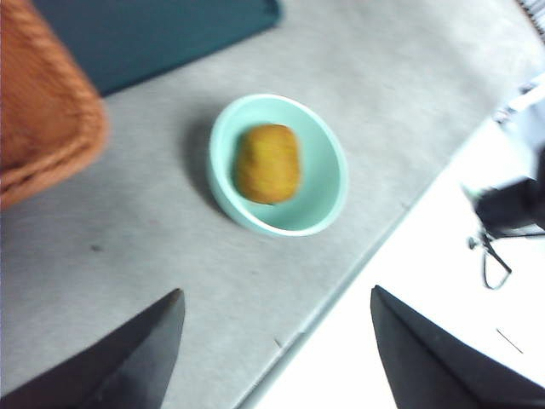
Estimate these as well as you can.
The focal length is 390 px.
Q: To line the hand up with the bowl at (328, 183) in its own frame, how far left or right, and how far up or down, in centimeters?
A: right 4.2, down 2.9
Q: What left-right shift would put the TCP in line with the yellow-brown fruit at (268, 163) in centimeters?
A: left 0.9
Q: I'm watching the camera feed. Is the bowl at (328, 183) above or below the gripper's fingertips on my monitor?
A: Above.
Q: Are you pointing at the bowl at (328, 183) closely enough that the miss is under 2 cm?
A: No.
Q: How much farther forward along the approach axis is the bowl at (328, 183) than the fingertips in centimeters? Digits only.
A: 21.6
